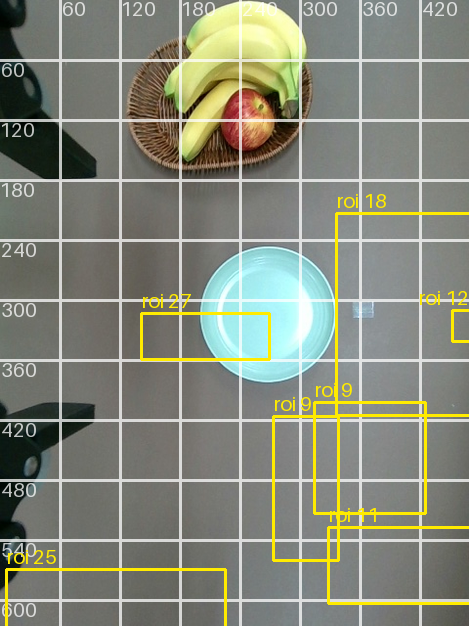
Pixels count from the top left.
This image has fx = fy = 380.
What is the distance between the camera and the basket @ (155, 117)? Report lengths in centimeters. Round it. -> The depth is 60 cm.
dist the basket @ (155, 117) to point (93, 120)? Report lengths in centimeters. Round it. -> The distance is about 11 cm.
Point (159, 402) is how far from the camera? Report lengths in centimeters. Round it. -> Around 60 cm.
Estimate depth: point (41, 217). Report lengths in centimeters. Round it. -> Roughly 63 cm from the viewpoint.
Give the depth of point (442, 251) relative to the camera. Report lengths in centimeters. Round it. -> Maybe 54 cm.
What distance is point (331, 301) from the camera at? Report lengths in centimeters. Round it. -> Roughly 54 cm from the viewpoint.
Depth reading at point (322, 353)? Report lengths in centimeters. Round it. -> Its depth is about 56 cm.
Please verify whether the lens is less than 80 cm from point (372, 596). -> yep
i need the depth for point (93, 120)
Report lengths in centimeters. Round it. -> It's 62 cm away.
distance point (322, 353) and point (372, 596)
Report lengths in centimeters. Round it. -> About 36 cm, straight-line.
